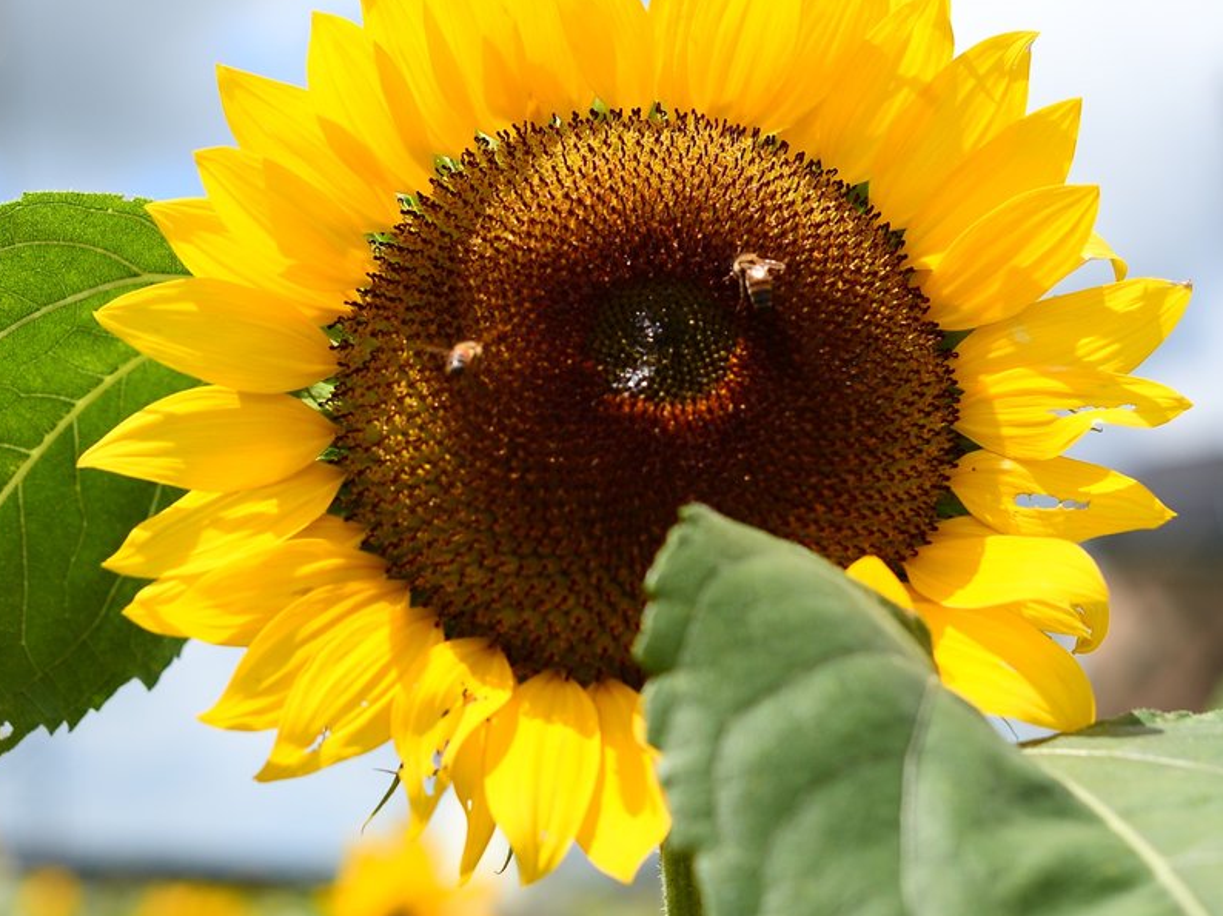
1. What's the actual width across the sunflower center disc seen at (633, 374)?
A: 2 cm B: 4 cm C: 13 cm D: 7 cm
C: 13 cm
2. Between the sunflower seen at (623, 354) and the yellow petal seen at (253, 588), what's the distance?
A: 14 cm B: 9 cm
B: 9 cm
